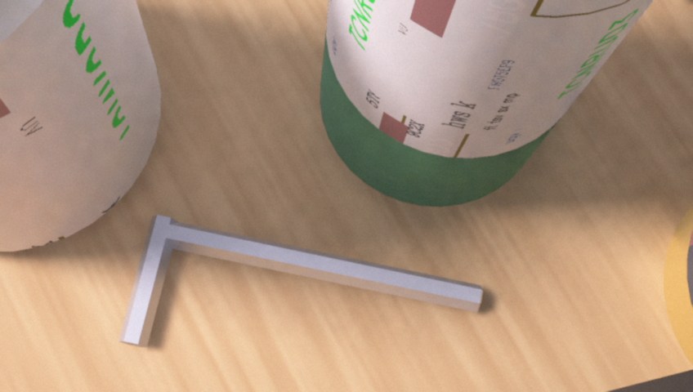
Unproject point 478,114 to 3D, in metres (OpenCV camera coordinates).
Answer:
(0.025, -0.016, 0.184)

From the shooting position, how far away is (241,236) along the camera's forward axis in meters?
0.24

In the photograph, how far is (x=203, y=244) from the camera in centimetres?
23.4

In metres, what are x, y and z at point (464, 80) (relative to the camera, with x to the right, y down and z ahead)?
(0.021, -0.021, 0.170)

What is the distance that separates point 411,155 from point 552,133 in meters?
0.06

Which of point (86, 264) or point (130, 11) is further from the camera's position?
point (86, 264)

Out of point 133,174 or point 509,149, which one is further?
point 133,174

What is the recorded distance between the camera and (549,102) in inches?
7.25

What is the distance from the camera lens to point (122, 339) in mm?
227

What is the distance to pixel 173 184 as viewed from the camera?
24.4 centimetres

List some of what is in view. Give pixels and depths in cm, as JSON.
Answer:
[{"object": "hex key", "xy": [277, 260], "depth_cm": 23.4}]

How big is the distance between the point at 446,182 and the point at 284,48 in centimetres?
6.2

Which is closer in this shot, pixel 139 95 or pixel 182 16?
pixel 139 95

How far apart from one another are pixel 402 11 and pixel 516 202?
0.10 m

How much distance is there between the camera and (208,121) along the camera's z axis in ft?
0.82

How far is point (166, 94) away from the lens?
25.1 centimetres

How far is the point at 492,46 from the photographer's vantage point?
15.6 cm

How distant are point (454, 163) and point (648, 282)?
0.226 ft
